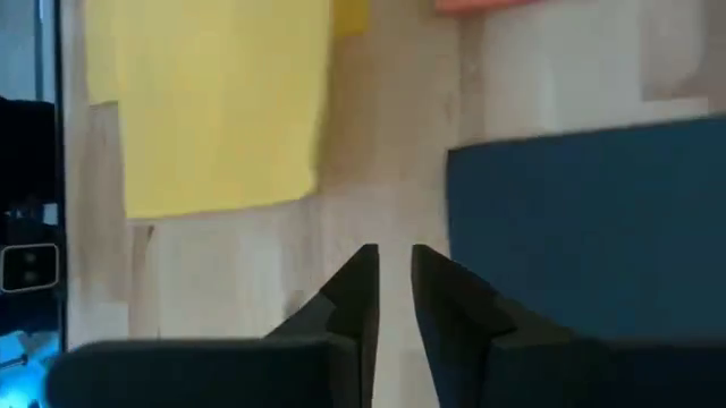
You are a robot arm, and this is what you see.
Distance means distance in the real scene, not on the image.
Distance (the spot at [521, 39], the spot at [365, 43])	95 millimetres
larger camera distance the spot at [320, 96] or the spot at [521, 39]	the spot at [320, 96]
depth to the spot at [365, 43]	241 millimetres
